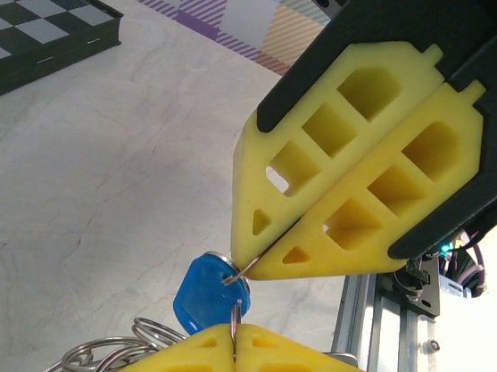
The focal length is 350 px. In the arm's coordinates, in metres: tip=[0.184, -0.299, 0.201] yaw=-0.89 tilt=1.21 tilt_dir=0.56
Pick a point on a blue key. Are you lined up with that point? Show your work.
Blue key: at (204, 300)
Spot straight below the gripper: below the image
Error right in the image ~ -0.007 m
Error up in the image ~ 0.017 m
Image right, in the arm's axes = (cos(yaw), sin(yaw)) = (cos(-0.89), sin(-0.89)) = (0.629, -0.777)
Image up, in the arm's axes = (-sin(yaw), cos(yaw)) = (0.777, 0.629)
Move = error right * image right + error up * image up = -0.007 * (0.629, -0.777) + 0.017 * (0.777, 0.629) = (0.009, 0.016) m
Target = tip + move = (0.184, -0.299) + (0.009, 0.016) = (0.193, -0.283) m
Length of the move = sqrt(0.009**2 + 0.016**2) = 0.018 m
Lined up (within 0.02 m)? 0.018 < 0.02, so yes
